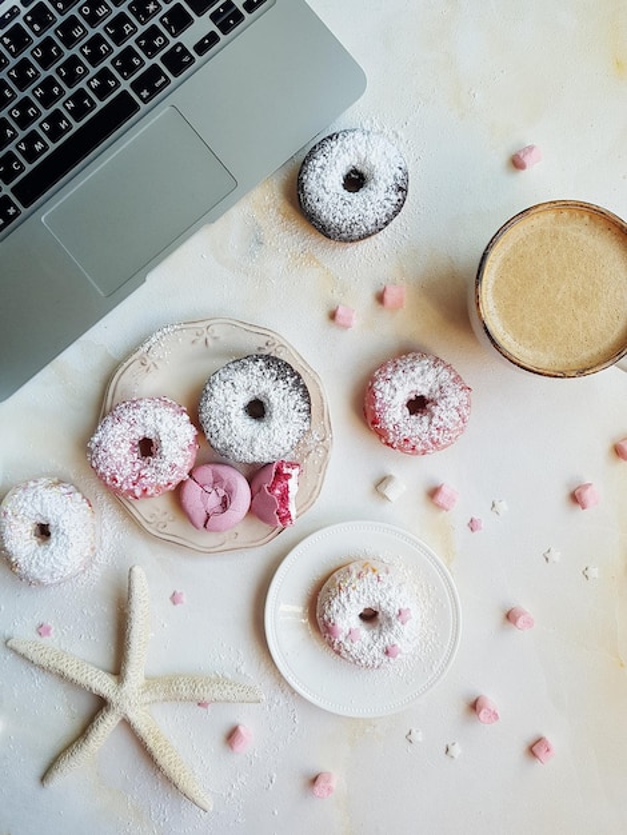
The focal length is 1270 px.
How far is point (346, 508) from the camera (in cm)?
82.2
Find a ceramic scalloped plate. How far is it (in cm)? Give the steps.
Pixel: (184, 386)
Endpoints: (187, 322), (251, 546)
Apparent size = sqrt((251 - 187)^2 + (546 - 322)^2) = 233 px
Actual size: about 14.7 cm
Distance from the camera = focal length * actual size / apparent size = 1270 * 14.7 / 233 = 80.1 cm
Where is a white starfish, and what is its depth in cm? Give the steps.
Pixel: (132, 696)
Endpoints: (12, 638), (210, 798)
Apparent size = sqrt((210 - 12)^2 + (798 - 638)^2) = 255 px
Actual size: about 16.2 cm
Distance from the camera = focal length * actual size / apparent size = 1270 * 16.2 / 255 = 80.7 cm
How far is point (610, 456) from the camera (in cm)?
82.1
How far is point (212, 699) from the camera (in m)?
0.809
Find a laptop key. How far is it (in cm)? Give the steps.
Pixel: (75, 148)
Endpoints: (18, 199), (132, 98)
Apparent size = sqrt((132 - 18)^2 + (199 - 98)^2) = 152 px
Actual size: about 8.8 cm
Distance from the camera = focal length * actual size / apparent size = 1270 * 8.8 / 152 = 73.5 cm
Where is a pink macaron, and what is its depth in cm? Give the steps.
Pixel: (215, 496)
Endpoints: (180, 494), (250, 500)
Apparent size = sqrt((250 - 180)^2 + (500 - 494)^2) = 70 px
Actual size: about 4.3 cm
Distance from the camera = focal length * actual size / apparent size = 1270 * 4.3 / 70 = 78.0 cm
